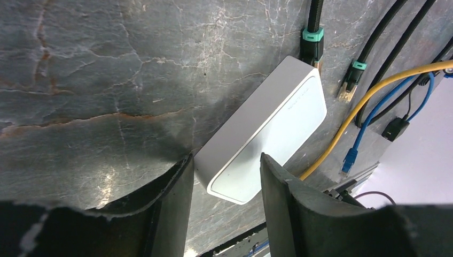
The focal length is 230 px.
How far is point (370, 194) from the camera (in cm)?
79.0
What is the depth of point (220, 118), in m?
0.146
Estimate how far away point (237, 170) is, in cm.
14.9
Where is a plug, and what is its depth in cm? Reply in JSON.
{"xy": [398, 124], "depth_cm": 48.6}
